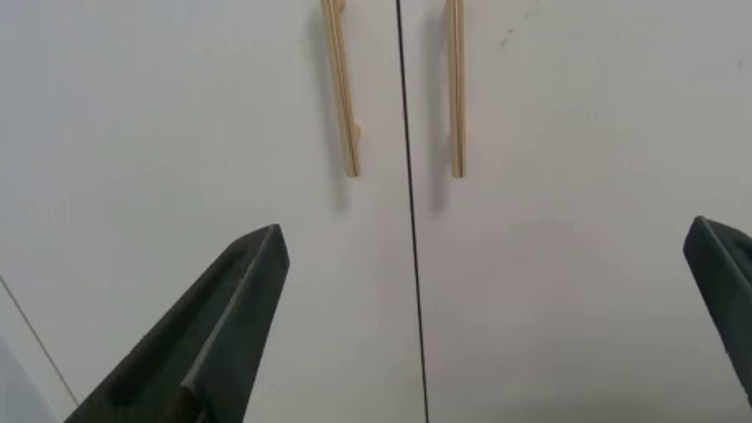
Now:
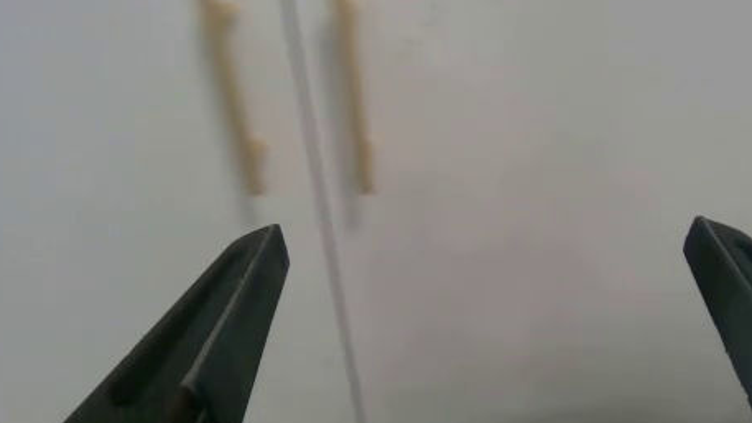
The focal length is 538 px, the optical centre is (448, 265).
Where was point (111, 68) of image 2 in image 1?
[227, 53]
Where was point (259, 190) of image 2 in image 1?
[356, 171]
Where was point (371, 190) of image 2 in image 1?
[463, 175]
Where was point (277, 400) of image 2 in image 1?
[346, 380]
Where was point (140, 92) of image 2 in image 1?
[252, 77]
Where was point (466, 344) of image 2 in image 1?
[535, 329]
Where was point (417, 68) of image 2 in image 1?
[515, 58]
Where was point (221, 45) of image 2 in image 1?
[336, 33]
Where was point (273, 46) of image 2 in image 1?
[382, 35]
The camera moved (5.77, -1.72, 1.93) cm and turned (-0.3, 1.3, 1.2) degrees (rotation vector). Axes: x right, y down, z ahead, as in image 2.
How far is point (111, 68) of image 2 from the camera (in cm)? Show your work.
Match in image 1: (227, 53)
Lens distortion: small
With the camera's turn undone = (227, 53) rotated by (0.3, -1.3, -1.2) degrees = (208, 53)
Shift in x = 208 − 111 = 97 px
Pixels from centre = 208 − 448 = -240 px
Depth = (focal length × move right − pixels from centre × move ahead) / shift = (538 × 5.77 − (-240) × 1.93) / 97 = (3104.26 − (-463.2)) / 97 = 3567.46 / 97 = 36.8 cm
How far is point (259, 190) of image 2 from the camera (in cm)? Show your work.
Match in image 1: (356, 171)
Lens distortion: small
With the camera's turn undone = (356, 171) rotated by (0.3, -1.3, -1.2) degrees = (341, 170)
Shift in x = 341 − 259 = 82 px
Pixels from centre = 341 − 448 = -107 px
Depth = (focal length × move right − pixels from centre × move ahead) / shift = (538 × 5.77 − (-107) × 1.93) / 82 = (3104.26 − (-206.51)) / 82 = 3310.77 / 82 = 40.4 cm
